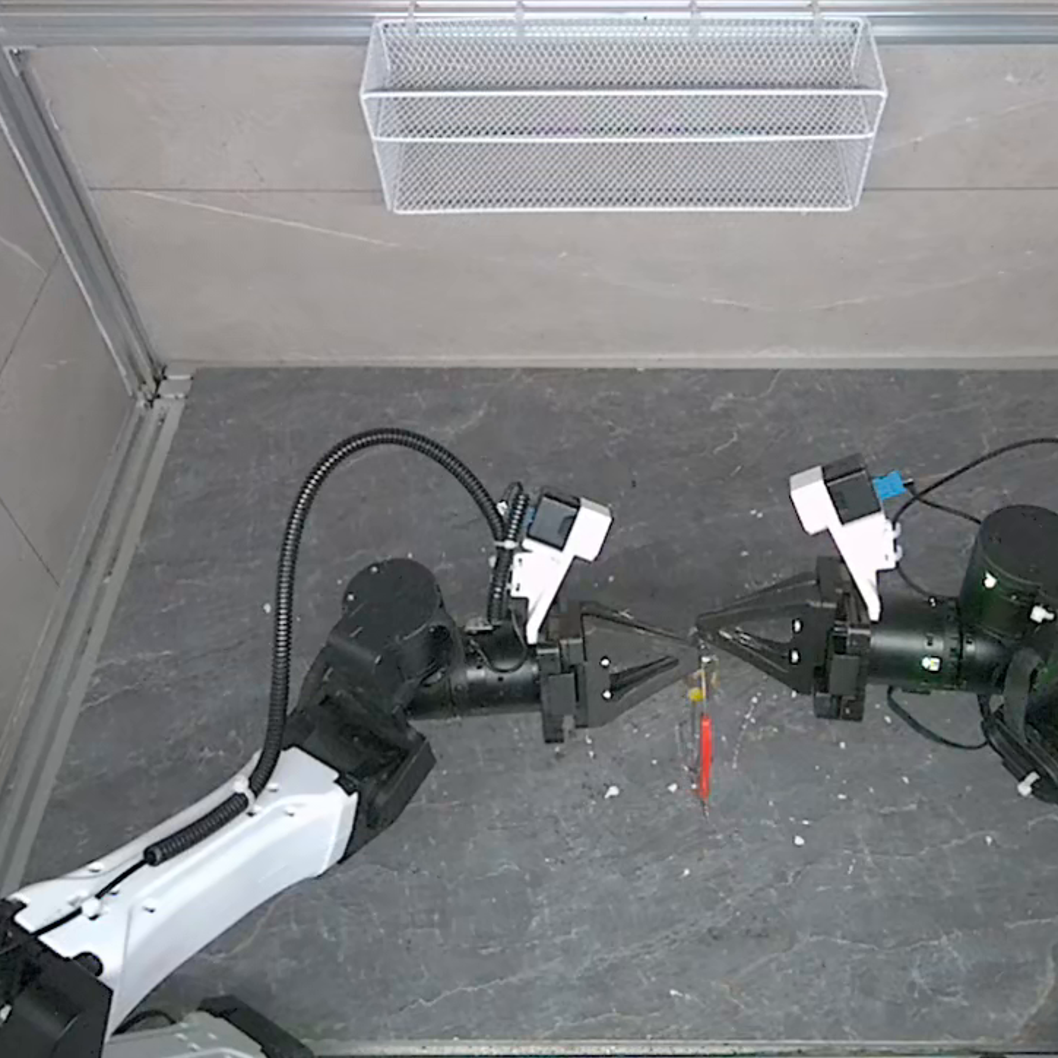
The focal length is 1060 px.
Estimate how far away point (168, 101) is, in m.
1.010
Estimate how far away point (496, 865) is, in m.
0.868
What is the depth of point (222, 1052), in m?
0.617
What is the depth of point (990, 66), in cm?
99.0
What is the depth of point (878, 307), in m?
1.201
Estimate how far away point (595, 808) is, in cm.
90.4
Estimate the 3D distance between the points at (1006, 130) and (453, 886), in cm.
85.4
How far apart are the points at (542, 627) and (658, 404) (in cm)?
58.0
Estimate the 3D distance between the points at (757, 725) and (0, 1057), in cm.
65.2
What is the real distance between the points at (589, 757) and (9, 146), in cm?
78.0
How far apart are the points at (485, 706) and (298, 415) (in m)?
0.622
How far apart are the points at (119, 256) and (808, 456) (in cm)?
77.9
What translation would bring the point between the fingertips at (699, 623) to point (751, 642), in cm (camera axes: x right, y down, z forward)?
3.3, 1.2, -0.2
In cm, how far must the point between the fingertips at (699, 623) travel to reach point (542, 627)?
10.0
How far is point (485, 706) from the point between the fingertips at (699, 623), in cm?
14.3
